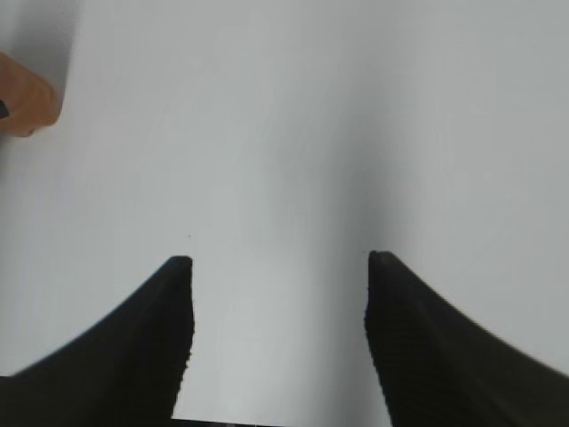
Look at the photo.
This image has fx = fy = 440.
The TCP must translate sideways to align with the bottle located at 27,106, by 21.6cm to the left.
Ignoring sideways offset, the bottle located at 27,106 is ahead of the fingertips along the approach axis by 28.7cm.
